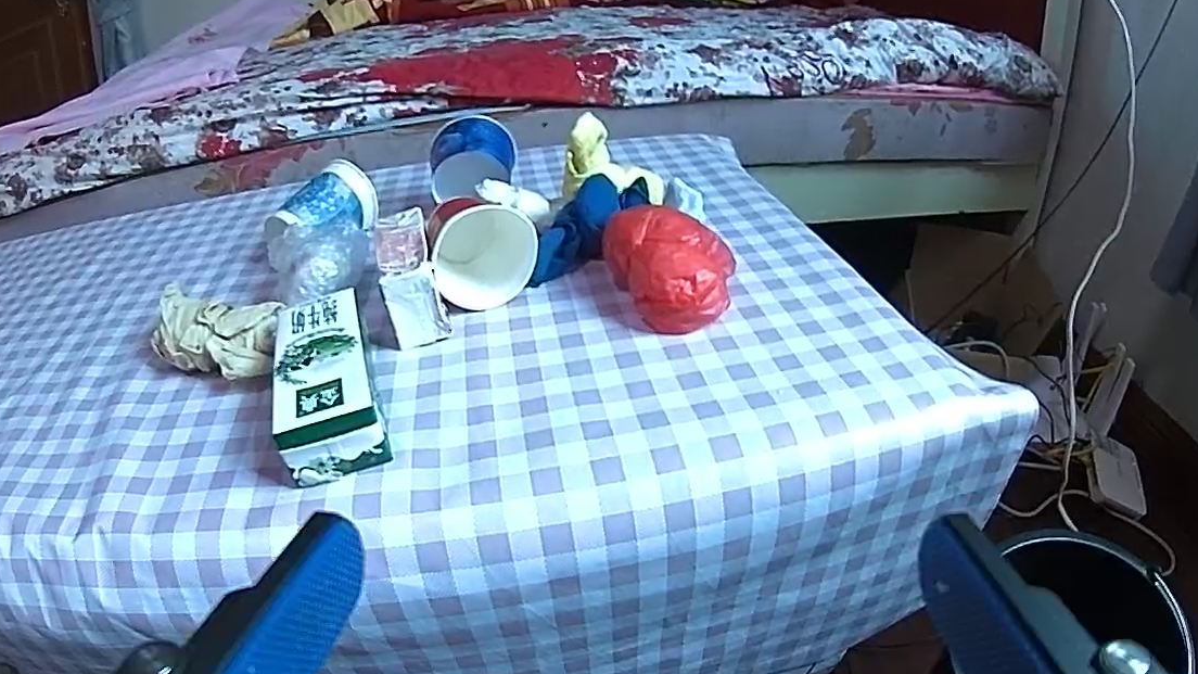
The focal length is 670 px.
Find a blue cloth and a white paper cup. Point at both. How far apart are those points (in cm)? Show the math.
Blue cloth: at (573, 238), depth ≈ 47.5 cm
White paper cup: at (482, 248), depth ≈ 42.5 cm
Gap in the image plane ≈ 5.7 cm
Depth gap = 47.5 - 42.5 = 5.0 cm
Total distance = sqrt(gap in the image plane^2 + depth gap^2) = sqrt(5.7^2 + 5.0^2) = 7.6 cm
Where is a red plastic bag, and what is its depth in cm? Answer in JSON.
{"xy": [675, 267], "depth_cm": 40.3}
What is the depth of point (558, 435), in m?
0.328
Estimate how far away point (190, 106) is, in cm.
70.0
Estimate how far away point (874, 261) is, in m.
1.196
